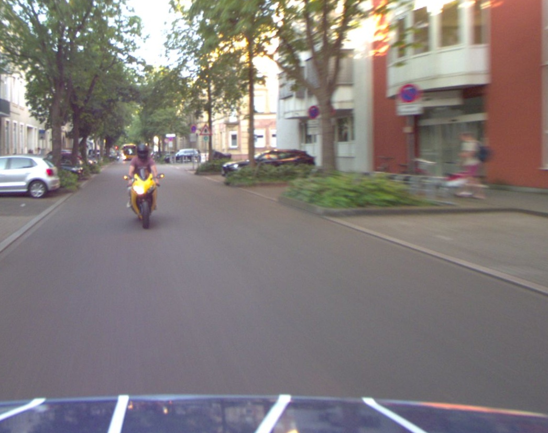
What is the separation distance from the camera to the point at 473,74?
17.1 metres

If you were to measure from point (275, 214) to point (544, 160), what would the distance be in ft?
24.8

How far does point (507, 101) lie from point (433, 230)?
7.56m

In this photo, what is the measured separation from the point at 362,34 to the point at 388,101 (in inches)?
144

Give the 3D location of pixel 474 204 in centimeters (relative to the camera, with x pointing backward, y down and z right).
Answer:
(-1483, -43, 480)

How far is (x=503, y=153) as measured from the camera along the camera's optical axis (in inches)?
674

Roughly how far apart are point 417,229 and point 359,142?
14.1m

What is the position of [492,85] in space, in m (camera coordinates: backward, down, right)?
(-17.26, -4.20, 6.26)

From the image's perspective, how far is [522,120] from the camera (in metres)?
16.4

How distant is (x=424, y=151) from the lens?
21.9 metres

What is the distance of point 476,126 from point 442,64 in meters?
5.58

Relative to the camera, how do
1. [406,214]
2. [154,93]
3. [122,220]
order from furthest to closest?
[154,93], [406,214], [122,220]

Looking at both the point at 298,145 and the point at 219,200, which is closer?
the point at 219,200

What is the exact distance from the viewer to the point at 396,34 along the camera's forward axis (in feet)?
62.5

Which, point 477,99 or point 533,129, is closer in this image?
point 533,129

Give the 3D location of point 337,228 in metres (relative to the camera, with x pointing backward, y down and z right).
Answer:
(-11.51, 0.20, 1.14)

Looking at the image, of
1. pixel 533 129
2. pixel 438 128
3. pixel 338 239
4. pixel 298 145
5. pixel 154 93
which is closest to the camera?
pixel 338 239

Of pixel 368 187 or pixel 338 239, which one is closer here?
pixel 338 239

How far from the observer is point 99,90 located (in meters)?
29.4

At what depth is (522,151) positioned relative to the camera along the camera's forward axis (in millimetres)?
16505

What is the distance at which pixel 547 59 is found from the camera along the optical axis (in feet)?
50.6

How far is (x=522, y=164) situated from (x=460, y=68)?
342 centimetres

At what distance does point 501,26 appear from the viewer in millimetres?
16685
